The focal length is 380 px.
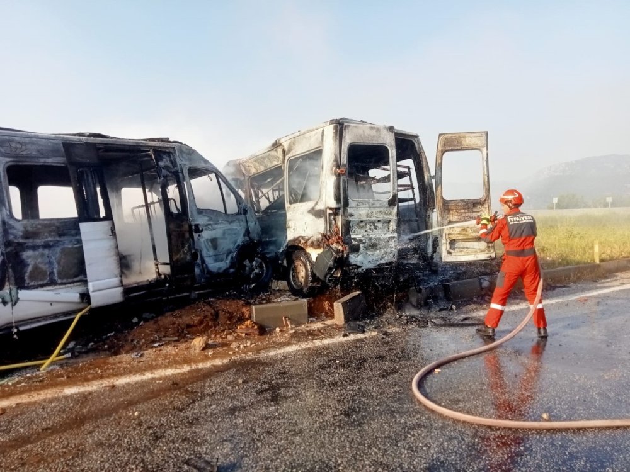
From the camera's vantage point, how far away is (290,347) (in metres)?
4.05

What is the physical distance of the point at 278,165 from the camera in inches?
270

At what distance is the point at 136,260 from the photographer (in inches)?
277

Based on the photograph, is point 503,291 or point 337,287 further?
point 337,287

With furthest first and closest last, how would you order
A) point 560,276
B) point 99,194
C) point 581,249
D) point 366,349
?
point 581,249, point 560,276, point 99,194, point 366,349

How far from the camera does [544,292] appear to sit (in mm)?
6539

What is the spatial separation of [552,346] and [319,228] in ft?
9.98

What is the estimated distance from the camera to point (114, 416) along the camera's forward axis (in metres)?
2.69

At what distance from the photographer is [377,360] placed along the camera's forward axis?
141 inches

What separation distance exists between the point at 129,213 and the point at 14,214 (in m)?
3.24

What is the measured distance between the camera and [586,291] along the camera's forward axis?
21.3ft

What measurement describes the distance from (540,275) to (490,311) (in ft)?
2.27

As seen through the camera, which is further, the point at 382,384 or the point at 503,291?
the point at 503,291

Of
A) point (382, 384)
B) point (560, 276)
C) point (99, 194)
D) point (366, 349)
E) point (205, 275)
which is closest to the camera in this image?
point (382, 384)

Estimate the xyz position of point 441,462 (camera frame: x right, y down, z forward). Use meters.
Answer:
(0.68, 1.21, 2.01)

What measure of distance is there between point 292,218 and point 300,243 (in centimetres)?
50

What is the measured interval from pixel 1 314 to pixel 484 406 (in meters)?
4.54

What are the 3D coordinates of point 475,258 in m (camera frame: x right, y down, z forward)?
(2.80, 0.40, 6.56)

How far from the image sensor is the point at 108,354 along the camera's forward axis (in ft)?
13.4

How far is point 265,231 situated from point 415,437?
545 centimetres

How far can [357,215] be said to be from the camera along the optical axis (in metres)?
5.26

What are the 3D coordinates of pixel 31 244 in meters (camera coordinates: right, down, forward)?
(-3.13, 0.09, 4.16)

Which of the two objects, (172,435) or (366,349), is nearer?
(172,435)
